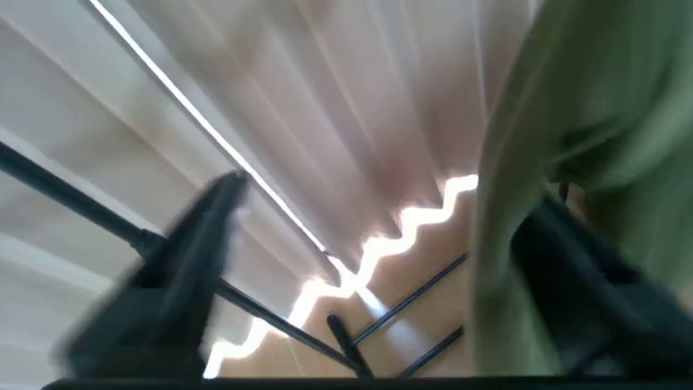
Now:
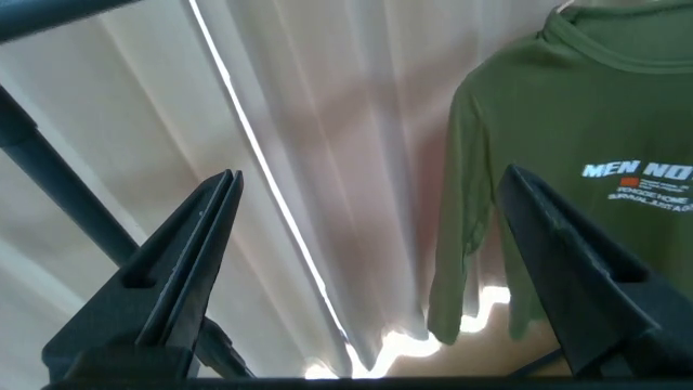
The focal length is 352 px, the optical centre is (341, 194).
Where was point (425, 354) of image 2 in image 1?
[403, 250]
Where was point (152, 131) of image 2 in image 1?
[74, 97]
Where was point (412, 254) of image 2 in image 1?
[362, 161]
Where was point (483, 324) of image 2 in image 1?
[450, 213]
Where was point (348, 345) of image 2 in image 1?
[332, 258]
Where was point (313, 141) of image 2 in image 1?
[230, 73]
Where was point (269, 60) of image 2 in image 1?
[157, 3]
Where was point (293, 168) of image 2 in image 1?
[220, 103]
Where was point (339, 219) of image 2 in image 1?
[282, 143]
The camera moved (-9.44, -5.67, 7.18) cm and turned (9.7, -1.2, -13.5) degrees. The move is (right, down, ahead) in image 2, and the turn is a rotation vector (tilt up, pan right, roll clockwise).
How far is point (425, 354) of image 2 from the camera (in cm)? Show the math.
In image 1: (403, 250)
Lens distortion: small
With the camera's turn undone = (403, 250) rotated by (-9.7, 1.2, 13.5) degrees = (391, 328)
Shift in x = 391 − 425 = -34 px
Pixels from centre = 391 − 341 = 50 px
Depth = (focal length × move right − pixels from centre × move ahead) ÷ shift = (352 × (-9.44) − 50 × 7.18) ÷ (-34) = (-3322.88 − 359) ÷ (-34) = -3681.88 ÷ (-34) = 108.3 cm
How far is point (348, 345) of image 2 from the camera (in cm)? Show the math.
In image 1: (332, 258)
Lens distortion: small
With the camera's turn undone = (332, 258) rotated by (-9.7, 1.2, 13.5) degrees = (317, 318)
Shift in x = 317 − 348 = -31 px
Pixels from centre = 317 − 341 = -24 px
Depth = (focal length × move right − pixels from centre × move ahead) ÷ shift = (352 × (-9.44) − (-24) × 7.18) ÷ (-31) = (-3322.88 − (-172.32)) ÷ (-31) = -3150.56 ÷ (-31) = 101.6 cm
